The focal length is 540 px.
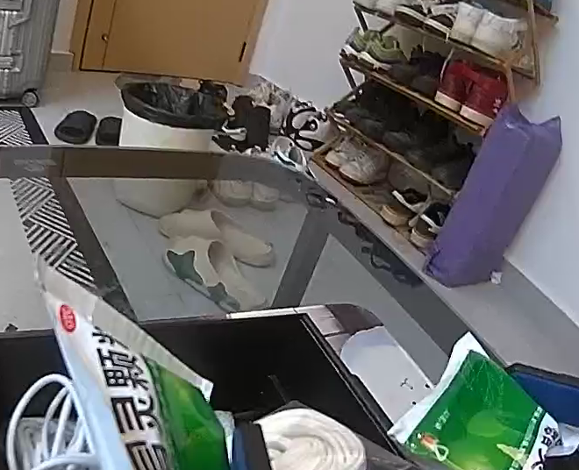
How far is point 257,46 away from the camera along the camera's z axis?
2723 mm

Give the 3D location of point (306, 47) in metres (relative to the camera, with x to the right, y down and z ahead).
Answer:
(0.102, -0.886, 2.451)

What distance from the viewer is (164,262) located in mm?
430

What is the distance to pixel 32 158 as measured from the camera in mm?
498

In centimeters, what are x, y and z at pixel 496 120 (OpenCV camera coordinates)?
(59.8, -33.5, 144.9)

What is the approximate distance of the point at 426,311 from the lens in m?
0.489

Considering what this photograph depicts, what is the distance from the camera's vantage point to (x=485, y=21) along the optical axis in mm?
1428

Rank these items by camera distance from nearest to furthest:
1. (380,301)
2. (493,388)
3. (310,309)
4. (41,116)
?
(493,388), (310,309), (380,301), (41,116)

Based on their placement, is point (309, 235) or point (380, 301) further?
point (309, 235)

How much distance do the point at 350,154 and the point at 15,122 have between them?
121.5 centimetres

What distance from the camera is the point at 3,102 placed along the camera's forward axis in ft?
5.537

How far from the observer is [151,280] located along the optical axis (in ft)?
1.327

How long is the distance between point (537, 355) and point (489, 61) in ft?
2.793

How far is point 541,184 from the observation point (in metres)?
1.577

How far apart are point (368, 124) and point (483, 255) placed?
60.8 cm

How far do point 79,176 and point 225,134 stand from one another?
1.377 metres

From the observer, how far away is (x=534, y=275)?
1652 mm

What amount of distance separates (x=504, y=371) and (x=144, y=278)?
0.287 meters

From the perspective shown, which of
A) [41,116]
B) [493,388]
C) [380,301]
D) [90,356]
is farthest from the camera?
[41,116]

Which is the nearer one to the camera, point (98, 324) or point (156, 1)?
point (98, 324)

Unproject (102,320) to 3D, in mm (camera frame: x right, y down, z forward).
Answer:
(-38, 17, 105)

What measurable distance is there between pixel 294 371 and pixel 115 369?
0.179 m

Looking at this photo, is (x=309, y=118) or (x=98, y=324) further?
(x=309, y=118)
